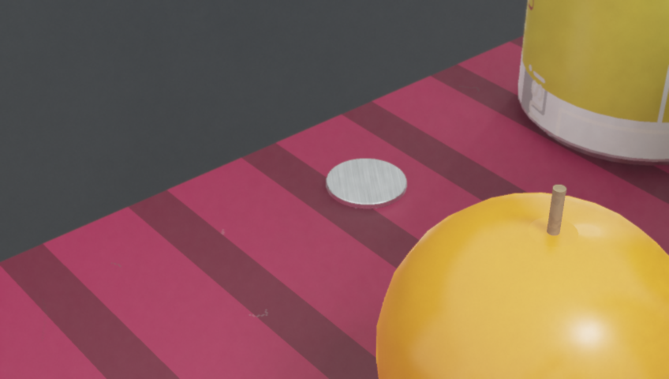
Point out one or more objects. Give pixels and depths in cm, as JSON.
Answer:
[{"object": "coin", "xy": [366, 183], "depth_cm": 32.9}]

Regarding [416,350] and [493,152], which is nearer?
[416,350]

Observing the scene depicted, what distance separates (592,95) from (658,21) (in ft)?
0.101

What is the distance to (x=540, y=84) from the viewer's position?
346 mm

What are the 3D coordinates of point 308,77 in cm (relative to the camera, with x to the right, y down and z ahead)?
(-1.7, -7.2, 71.4)

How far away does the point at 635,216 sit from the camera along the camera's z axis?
0.320 meters

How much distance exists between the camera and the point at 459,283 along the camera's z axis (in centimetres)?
20.7

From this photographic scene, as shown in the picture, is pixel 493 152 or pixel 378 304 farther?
pixel 493 152

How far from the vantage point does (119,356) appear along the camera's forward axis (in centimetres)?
27.1

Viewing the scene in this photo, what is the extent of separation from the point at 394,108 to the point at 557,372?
0.605ft

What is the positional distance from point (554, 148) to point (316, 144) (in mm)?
75

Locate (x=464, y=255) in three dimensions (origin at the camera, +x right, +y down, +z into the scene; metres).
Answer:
(0.025, 0.013, 0.211)

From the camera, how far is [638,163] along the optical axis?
33.9 cm

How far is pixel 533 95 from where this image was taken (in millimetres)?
351

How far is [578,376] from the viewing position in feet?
0.643

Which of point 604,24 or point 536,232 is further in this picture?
point 604,24

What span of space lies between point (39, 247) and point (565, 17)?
16.6 cm

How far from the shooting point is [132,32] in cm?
60.7
